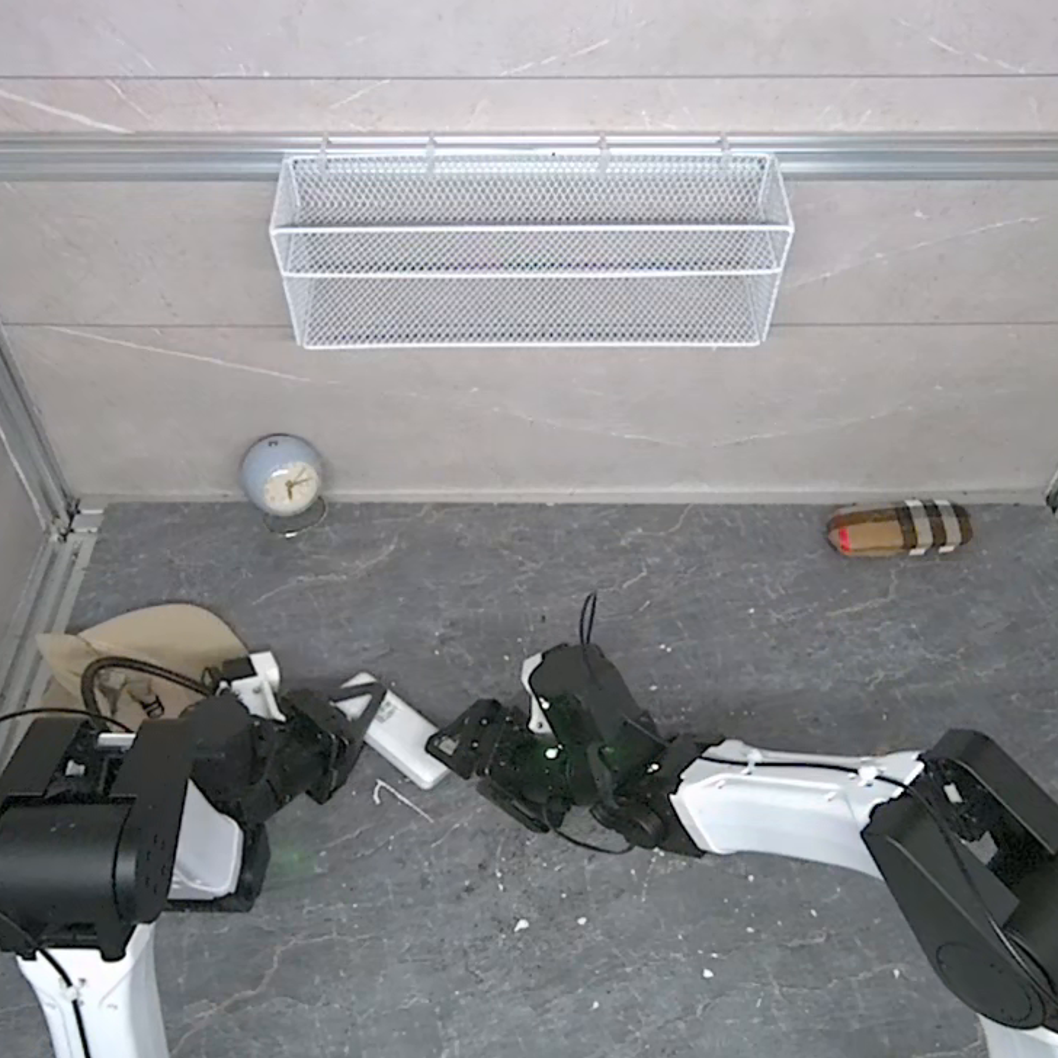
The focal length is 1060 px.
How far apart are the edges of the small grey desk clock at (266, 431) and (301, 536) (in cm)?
12.5
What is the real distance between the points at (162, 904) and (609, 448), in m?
0.770
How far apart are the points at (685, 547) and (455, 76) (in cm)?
54.5
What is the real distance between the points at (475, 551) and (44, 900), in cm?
70.4
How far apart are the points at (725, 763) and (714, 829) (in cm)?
4.4
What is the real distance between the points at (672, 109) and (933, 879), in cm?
69.1
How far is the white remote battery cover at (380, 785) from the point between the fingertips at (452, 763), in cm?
9.6
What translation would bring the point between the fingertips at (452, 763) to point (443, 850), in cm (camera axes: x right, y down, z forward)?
-0.9, 8.1, 1.6
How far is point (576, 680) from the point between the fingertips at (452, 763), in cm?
23.7
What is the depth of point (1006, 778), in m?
0.557
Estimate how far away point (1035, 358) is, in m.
1.112
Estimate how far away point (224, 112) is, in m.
0.916
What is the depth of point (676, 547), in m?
1.194
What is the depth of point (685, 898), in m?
0.928
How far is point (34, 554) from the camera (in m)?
1.244
